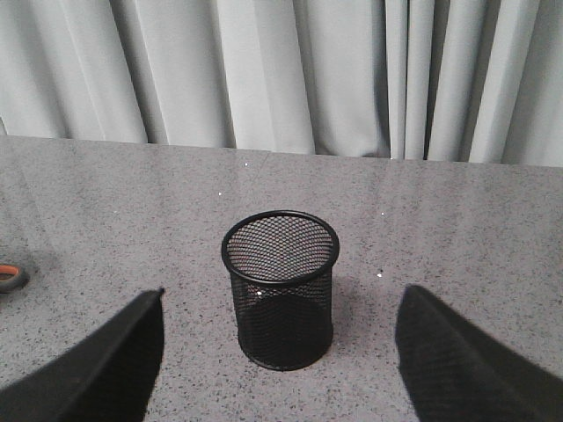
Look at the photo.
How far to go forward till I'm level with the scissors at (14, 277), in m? 0.286 metres.
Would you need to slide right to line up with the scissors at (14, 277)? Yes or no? No.
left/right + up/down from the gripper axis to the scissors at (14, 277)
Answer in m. 0.267 metres to the left; 0.153 metres down.
